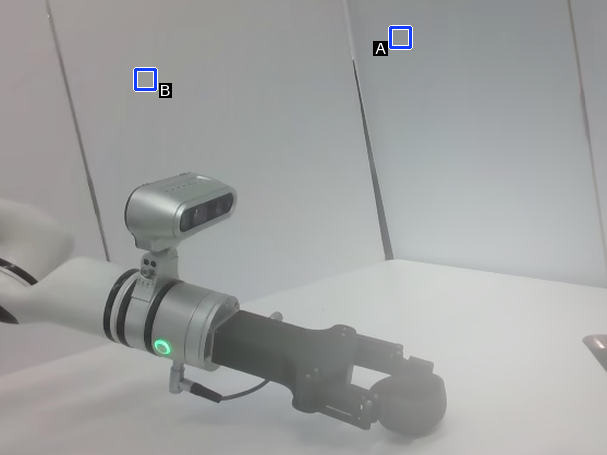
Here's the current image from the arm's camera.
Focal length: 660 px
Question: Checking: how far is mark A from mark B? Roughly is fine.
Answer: 33 centimeters

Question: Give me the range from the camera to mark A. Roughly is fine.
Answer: 86 centimeters

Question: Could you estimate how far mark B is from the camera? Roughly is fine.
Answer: 83 centimeters

